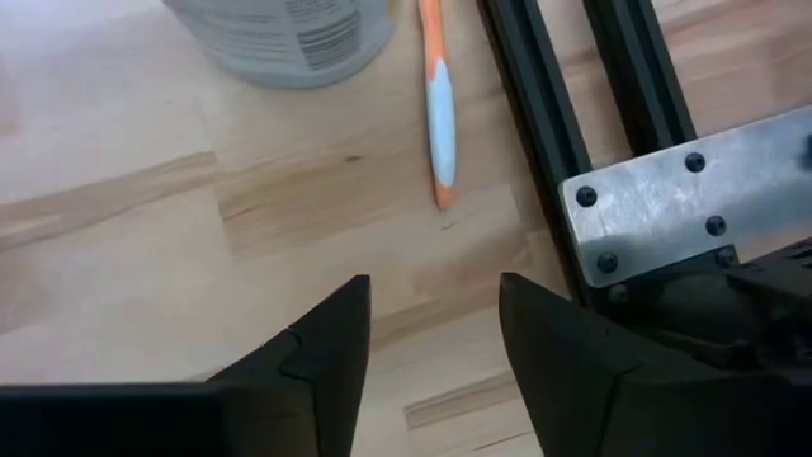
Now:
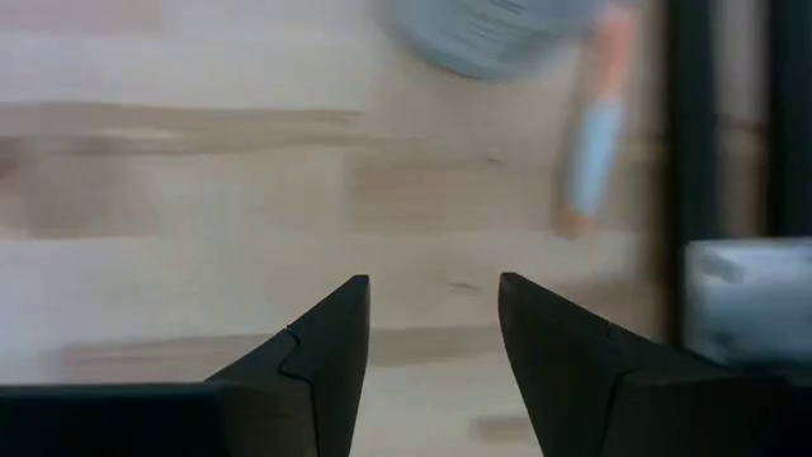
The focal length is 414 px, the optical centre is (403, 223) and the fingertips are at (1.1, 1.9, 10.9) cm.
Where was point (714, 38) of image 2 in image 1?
out of view
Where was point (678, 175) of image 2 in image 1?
[527, 121]
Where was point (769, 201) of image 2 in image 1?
[625, 121]
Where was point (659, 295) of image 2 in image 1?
[547, 237]
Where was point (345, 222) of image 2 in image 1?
[231, 252]
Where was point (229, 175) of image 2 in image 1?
[111, 241]
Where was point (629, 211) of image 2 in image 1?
[495, 167]
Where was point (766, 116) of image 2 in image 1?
[593, 37]
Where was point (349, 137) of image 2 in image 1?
[209, 176]
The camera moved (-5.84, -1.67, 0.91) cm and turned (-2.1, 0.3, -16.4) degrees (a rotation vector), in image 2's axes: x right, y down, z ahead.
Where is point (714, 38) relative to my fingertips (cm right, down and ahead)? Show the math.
Match in image 1: out of view, so can't triangulate
Depth by eye ≈ 19.0 cm
Right of the camera ≈ 14.5 cm
Down from the camera ≈ -8.6 cm
Offset = (right, down, depth) − fingertips = (14.5, -8.6, 19.0) − (1.1, 1.9, 10.9) = (13.4, -10.5, 8.1) cm
Between the fingers? no
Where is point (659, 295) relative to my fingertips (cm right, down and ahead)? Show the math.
Match in image 1: (547, 237)
Lens distortion: small
Corrected for the turn = (547, 237) rotated by (2.1, -0.3, 16.4) degrees = (537, 262)
Parallax in x = 537 − 659 = -122 px
Pixels from centre = 537 − 403 = 134 px
Depth = (focal length × move right − pixels from centre × move ahead) ÷ parallax = (414 × (-5.84) − 134 × 0.91) ÷ (-122) = (-2417.76 − 121.94) ÷ (-122) = -2539.7 ÷ (-122) = 20.8 cm
Right of the camera = (x − centre x) × depth ÷ focal length = (659 − 403) × 20.8 ÷ 414 = 12.9 cm
Down from the camera = (y − centre y) × depth ÷ focal length = (295 − 223) × 20.8 ÷ 414 = 3.6 cm
Offset = (right, down, depth) − fingertips = (12.9, 3.6, 20.8) − (1.1, 1.9, 10.9) = (11.8, 1.7, 9.9) cm
Between the fingers? no
